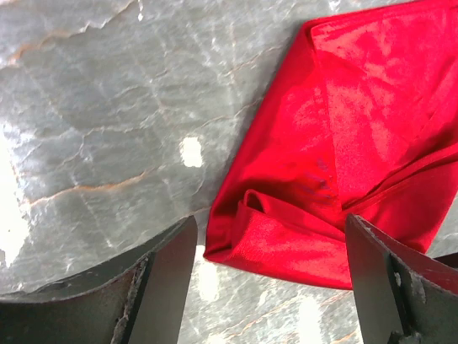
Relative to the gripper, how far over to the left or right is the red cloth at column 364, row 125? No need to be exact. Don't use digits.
Seven centimetres to the right
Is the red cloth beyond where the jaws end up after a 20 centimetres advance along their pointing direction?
No
